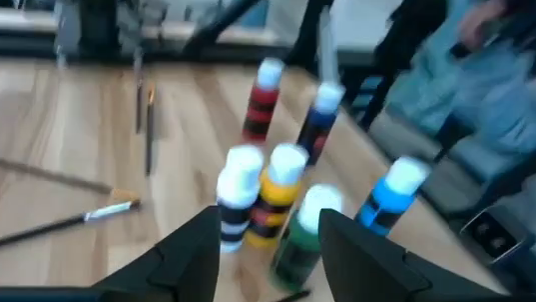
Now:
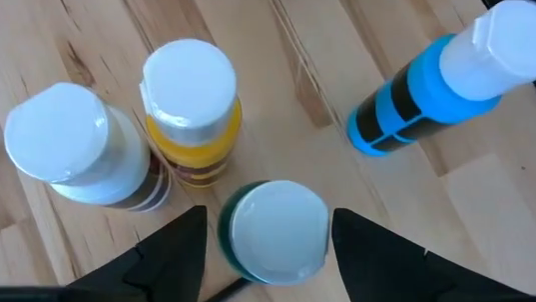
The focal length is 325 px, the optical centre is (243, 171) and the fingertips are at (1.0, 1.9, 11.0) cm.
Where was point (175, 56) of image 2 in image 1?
[285, 148]
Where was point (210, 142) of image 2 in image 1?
[290, 185]
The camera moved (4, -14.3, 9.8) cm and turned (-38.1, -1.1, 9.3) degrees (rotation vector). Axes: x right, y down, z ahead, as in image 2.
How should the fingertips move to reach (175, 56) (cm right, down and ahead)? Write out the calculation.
Match in image 1: (285, 148)
Lens distortion: small
Corrected for the turn = (285, 148) rotated by (38.1, 1.1, -9.3) degrees = (279, -134)
Parallax in y = -134 - 56 = -190 px
Pixels from centre = -134 - 171 = -305 px
Depth = (focal length × move down - pixels from centre × move ahead) / parallax = (325 × (-14.3) - (-305) × 9.8) / (-190) = (-4647.5 - (-2989)) / (-190) = -1658.5 / (-190) = 8.7 cm
Right of the camera = (x - centre x) × depth / focal length = (175 - 243) × 8.7 / 325 = -1.8 cm
Down from the camera = (y - centre y) × depth / focal length = (56 - 171) × 8.7 / 325 = -3.1 cm
From the fingertips = (right, down, depth) - fingertips = (-1.8, -3.1, 8.7) - (1.0, 1.9, 11.0) = (-2.8, -5.0, -2.3) cm
Between the fingers? no
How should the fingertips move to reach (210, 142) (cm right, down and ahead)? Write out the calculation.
Match in image 1: (290, 185)
Lens distortion: small
Corrected for the turn = (290, 185) rotated by (38.1, 1.1, -9.3) degrees = (290, -73)
Parallax in y = -73 - 142 = -215 px
Pixels from centre = -73 - 171 = -244 px
Depth = (focal length × move down - pixels from centre × move ahead) / parallax = (325 × (-14.3) - (-244) × 9.8) / (-215) = (-4647.5 - (-2391.2)) / (-215) = -2256.3 / (-215) = 10.5 cm
Right of the camera = (x - centre x) × depth / focal length = (210 - 243) × 10.5 / 325 = -1.1 cm
Down from the camera = (y - centre y) × depth / focal length = (142 - 171) × 10.5 / 325 = -0.9 cm
From the fingertips = (right, down, depth) - fingertips = (-1.1, -0.9, 10.5) - (1.0, 1.9, 11.0) = (-2.1, -2.8, -0.5) cm
Between the fingers? no
